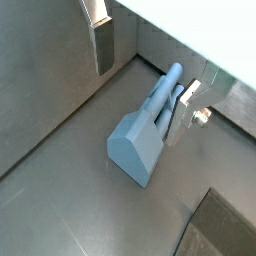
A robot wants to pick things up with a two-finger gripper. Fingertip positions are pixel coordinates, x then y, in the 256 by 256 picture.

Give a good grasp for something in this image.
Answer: [[120, 173], [156, 123]]

